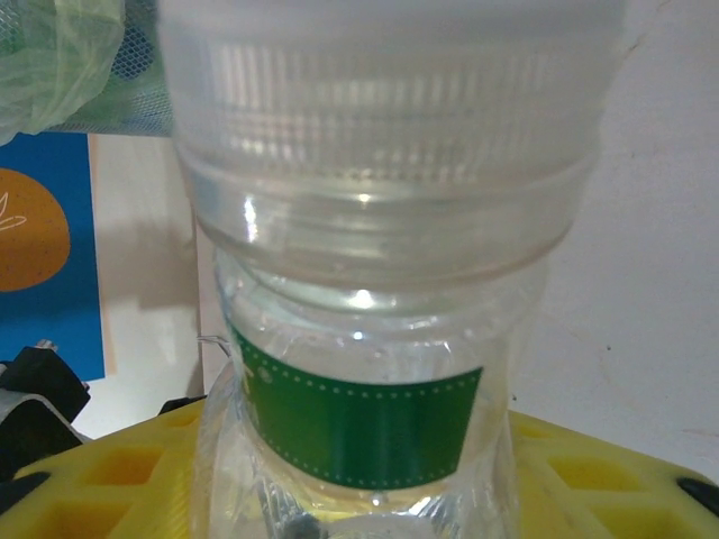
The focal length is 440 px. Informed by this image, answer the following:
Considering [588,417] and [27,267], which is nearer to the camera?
[588,417]

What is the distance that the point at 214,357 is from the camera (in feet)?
2.14

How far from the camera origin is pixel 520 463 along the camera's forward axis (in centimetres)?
7.3

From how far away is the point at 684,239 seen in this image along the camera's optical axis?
0.644 feet

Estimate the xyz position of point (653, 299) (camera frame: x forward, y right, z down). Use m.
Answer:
(0.207, 0.140, 0.014)

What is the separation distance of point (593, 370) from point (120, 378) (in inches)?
26.43

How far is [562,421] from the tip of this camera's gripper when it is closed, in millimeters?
197

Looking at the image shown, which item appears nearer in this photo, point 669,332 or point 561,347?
point 669,332

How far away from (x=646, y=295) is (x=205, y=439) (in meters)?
0.21

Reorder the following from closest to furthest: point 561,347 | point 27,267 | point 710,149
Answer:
point 710,149 → point 561,347 → point 27,267

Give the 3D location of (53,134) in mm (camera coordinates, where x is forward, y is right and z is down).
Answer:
(595, -414, -184)

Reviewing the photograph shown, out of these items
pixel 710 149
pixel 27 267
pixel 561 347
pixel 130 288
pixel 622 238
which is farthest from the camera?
pixel 130 288

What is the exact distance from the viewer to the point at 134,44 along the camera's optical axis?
0.25 metres

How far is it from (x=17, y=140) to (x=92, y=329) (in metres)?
0.27

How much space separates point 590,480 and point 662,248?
0.17m

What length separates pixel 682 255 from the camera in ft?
0.65

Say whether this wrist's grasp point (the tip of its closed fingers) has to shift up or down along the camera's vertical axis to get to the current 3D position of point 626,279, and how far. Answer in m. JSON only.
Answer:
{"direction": "up", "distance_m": 0.029}

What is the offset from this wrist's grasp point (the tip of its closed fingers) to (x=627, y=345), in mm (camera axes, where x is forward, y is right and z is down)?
(124, 133, 4)

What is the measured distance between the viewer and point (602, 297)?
22.5cm

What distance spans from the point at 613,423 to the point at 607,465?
0.19m

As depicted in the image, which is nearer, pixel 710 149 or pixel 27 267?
pixel 710 149

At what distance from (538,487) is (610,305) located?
0.19 meters

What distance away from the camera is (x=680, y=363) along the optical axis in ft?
0.66

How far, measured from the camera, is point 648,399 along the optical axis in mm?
212

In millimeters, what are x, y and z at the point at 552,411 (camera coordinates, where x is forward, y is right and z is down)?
(250, 111, 81)

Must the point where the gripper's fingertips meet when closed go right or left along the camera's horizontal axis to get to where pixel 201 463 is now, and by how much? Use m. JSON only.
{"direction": "left", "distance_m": 0.026}

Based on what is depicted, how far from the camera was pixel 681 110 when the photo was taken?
19.4 cm
